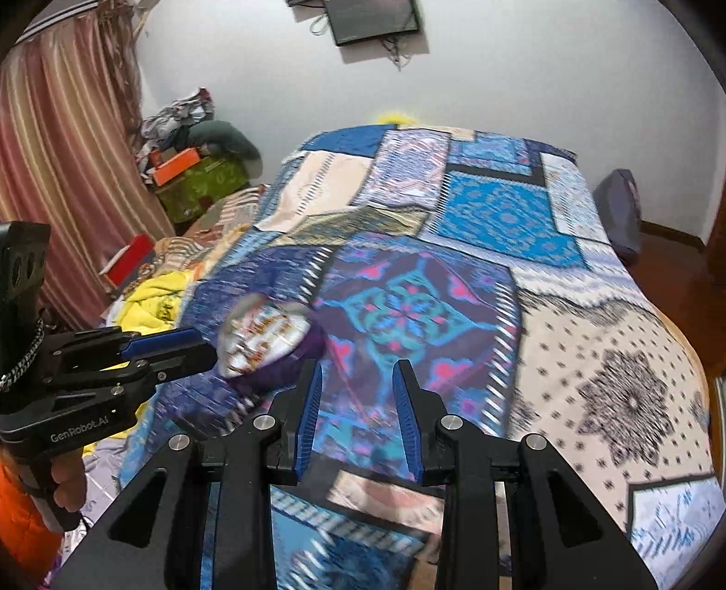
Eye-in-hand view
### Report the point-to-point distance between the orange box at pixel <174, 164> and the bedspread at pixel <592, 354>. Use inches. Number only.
68.7

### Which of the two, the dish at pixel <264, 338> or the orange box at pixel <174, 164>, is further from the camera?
orange box

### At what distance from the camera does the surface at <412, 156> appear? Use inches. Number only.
23.6

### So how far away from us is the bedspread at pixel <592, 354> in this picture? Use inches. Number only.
6.9

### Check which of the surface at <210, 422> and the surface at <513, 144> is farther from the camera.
surface at <513, 144>

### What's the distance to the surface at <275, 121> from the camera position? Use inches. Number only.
53.7

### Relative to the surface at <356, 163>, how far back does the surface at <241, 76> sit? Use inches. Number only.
21.4

